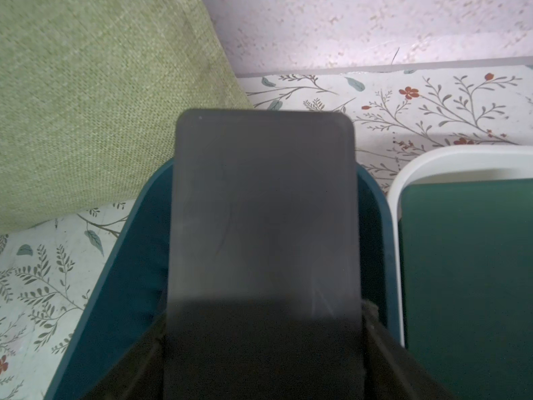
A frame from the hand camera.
**I need to line up with the blue bin at (126, 301). How far sideways?**
9.4 centimeters to the left

**How much approach distance remains between the fingertips and the blue bin at (126, 301)?**
Approx. 4.1 centimeters

